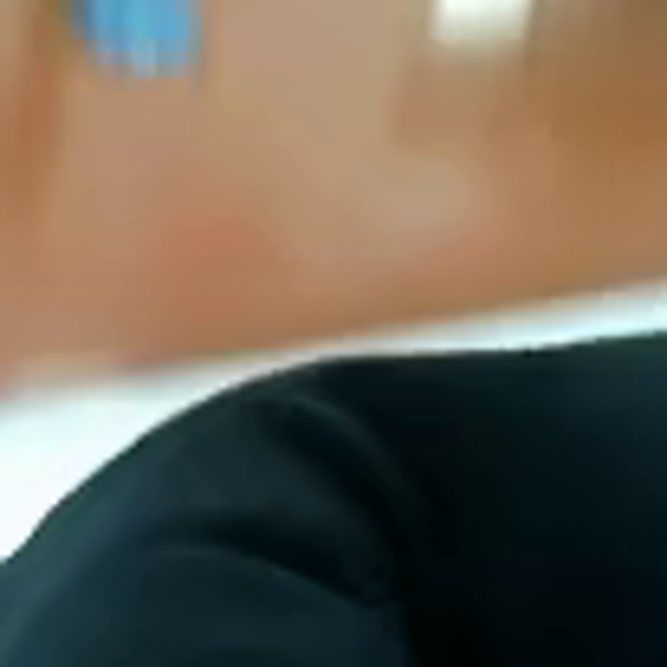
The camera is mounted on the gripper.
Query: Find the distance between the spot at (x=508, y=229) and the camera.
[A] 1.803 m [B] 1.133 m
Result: B
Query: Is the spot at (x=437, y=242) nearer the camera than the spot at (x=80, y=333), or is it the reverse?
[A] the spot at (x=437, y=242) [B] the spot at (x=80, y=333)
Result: B
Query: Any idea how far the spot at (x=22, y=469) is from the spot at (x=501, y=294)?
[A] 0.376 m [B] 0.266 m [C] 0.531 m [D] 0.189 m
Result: A
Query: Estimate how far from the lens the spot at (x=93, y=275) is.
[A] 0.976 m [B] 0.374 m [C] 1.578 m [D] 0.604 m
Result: A
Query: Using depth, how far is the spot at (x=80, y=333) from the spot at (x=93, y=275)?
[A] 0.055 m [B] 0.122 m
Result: A
